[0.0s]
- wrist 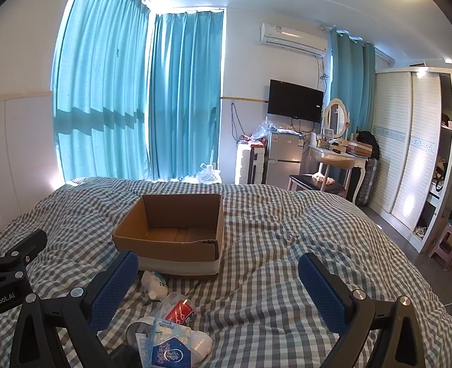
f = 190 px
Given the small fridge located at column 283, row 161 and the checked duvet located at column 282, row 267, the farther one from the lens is the small fridge.
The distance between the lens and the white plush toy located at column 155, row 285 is 12.6 inches.
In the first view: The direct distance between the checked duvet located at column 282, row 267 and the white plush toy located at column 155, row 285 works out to 10.4 inches.
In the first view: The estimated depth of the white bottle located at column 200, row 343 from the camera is 8.4 inches.
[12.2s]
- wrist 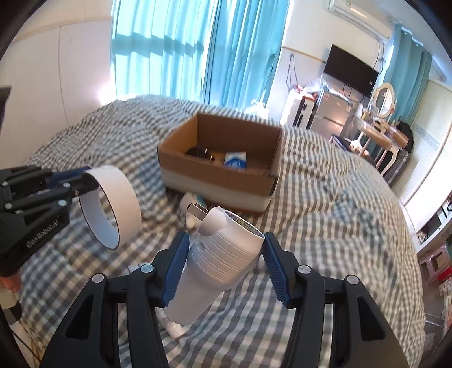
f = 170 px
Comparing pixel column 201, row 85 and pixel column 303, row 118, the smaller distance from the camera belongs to pixel column 303, row 118.
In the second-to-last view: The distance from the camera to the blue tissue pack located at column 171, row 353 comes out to 6.3 inches.
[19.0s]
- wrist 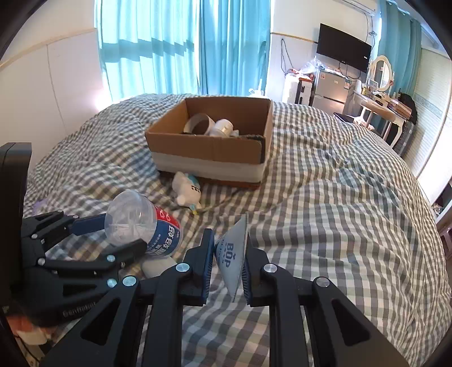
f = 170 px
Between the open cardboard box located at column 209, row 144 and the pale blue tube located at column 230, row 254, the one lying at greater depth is the open cardboard box.
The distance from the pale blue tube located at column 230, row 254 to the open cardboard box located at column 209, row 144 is 8.4 inches.
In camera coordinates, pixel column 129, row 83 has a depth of 38.0 inches.
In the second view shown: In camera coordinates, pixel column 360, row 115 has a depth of 61.1 inches.
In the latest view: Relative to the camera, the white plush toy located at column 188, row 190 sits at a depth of 11.6 inches.
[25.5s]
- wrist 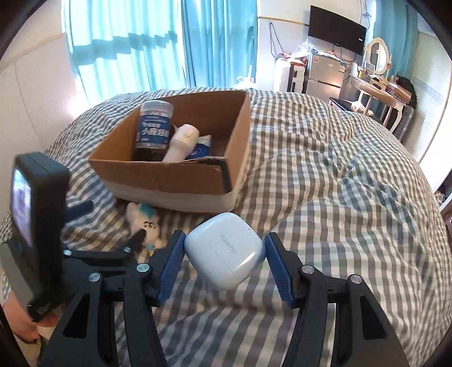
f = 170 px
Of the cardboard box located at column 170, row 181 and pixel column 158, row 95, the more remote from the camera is pixel column 158, row 95.
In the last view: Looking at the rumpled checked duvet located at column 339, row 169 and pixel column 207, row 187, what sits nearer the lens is pixel column 207, row 187.
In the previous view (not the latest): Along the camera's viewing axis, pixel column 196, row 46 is 64.9 inches out.
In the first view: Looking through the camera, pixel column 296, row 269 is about 14.2 inches away.
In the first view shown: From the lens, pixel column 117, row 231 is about 13.8 inches away.
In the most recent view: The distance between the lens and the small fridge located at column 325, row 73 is 49.6 inches.
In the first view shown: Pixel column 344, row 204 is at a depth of 27.6 inches.
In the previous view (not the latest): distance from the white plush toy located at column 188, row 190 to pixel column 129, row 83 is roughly 48.0 inches
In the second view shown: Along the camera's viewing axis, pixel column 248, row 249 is 4.0 inches out.
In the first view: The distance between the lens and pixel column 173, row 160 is 98.6 inches.
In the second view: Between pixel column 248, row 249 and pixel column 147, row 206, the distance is 10.2 inches.
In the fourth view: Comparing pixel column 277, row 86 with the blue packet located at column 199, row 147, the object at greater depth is pixel column 277, row 86.
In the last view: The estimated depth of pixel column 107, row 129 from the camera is 14.8 inches.
